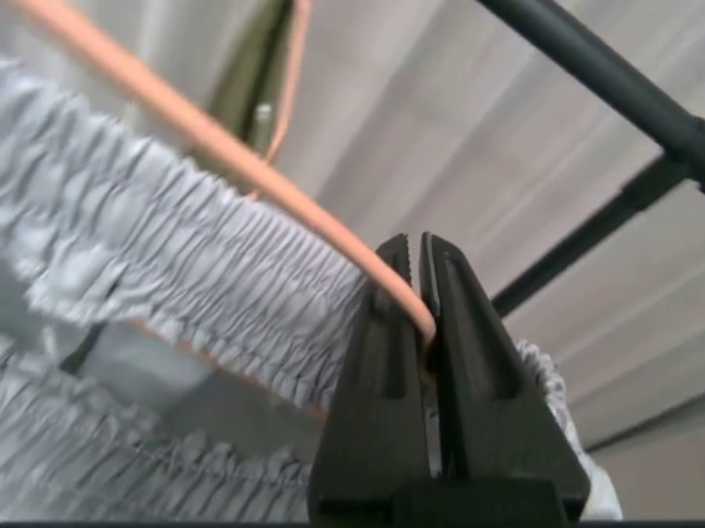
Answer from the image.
[INFO] distance from camera to the point at 597,134: 863 mm.
[INFO] the point at 463,46 depth value: 813 mm.
[INFO] the point at 461,24 vs the point at 689,439 nearer: The point at 461,24.
[INFO] the point at 448,200-the point at 498,82 closer to camera: The point at 498,82.
[INFO] camera-to-point at 633,150 distance: 868 mm.
[INFO] Euclidean distance the point at 689,439 to the point at 448,200: 900 mm.
[INFO] direct distance the point at 463,46–the point at 597,134: 304 mm.
